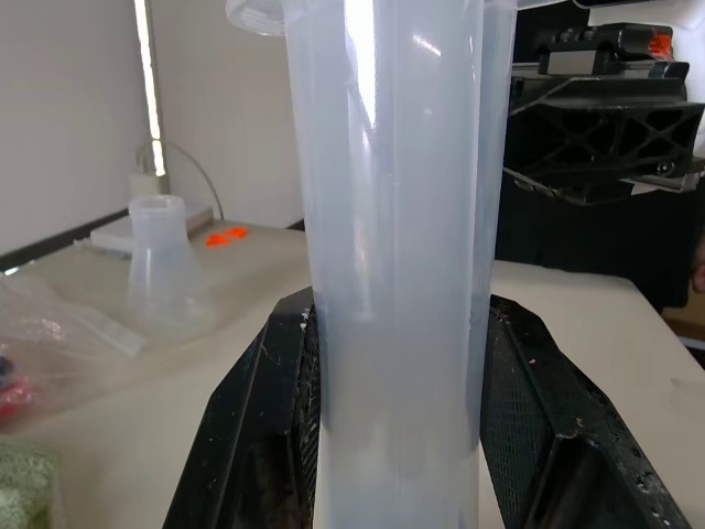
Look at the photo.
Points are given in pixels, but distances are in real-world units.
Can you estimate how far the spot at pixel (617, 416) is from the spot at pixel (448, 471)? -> roughly 3.6 centimetres
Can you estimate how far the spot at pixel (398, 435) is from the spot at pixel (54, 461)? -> roughly 26.6 centimetres
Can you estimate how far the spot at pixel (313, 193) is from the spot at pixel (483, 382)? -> roughly 4.9 centimetres
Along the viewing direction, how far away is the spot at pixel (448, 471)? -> roughly 8.6 centimetres
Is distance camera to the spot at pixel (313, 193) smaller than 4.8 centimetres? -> no
